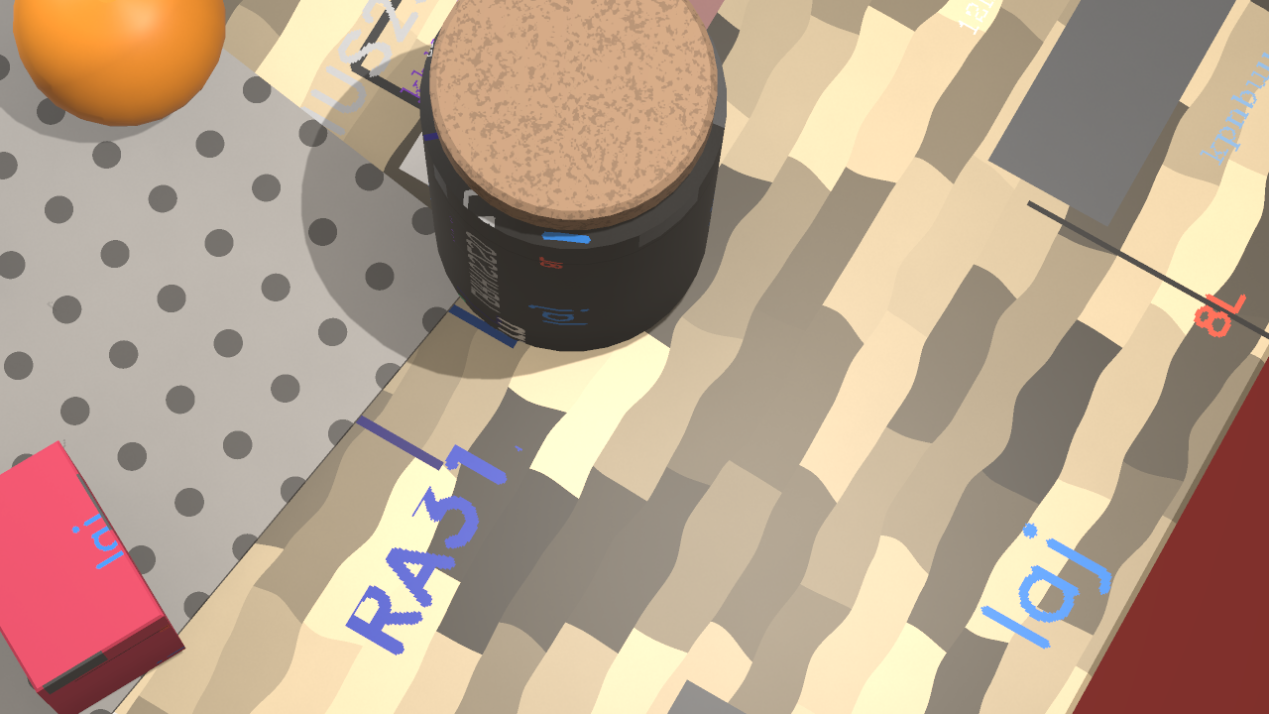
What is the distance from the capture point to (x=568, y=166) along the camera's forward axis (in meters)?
0.97

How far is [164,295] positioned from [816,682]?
24.4 cm

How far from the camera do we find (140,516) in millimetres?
1099

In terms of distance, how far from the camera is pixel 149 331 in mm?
1113

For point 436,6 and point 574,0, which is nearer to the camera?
point 574,0

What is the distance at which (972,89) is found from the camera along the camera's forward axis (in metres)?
1.14

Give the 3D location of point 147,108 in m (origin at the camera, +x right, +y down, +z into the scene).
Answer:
(-0.154, -0.078, 1.092)

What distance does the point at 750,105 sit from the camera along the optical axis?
1139 mm

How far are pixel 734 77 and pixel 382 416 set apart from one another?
0.16m

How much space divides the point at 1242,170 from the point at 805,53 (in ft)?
0.49

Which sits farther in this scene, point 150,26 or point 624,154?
point 150,26

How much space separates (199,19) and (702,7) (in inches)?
6.69

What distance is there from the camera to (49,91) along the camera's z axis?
43.05 inches

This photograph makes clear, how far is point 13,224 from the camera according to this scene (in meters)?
1.12

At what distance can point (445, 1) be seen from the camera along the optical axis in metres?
1.15

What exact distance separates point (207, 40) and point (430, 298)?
0.11 meters

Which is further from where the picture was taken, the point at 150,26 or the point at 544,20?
the point at 150,26

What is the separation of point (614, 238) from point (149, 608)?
18.0 centimetres

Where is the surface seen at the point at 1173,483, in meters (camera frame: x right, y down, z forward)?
(0.173, 0.041, 1.112)

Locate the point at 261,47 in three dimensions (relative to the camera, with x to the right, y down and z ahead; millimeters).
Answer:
(-123, -102, 1140)

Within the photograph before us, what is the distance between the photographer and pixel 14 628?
102.6cm
